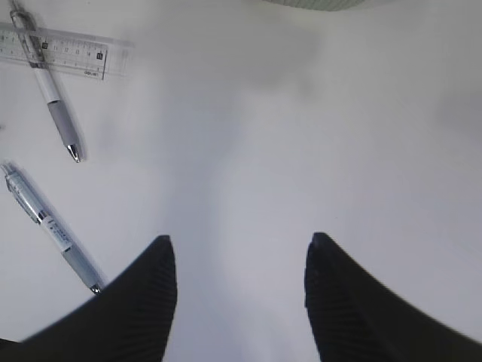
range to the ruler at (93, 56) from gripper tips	25.2 cm
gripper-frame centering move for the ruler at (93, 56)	left by 11.6 cm and up by 2.9 cm
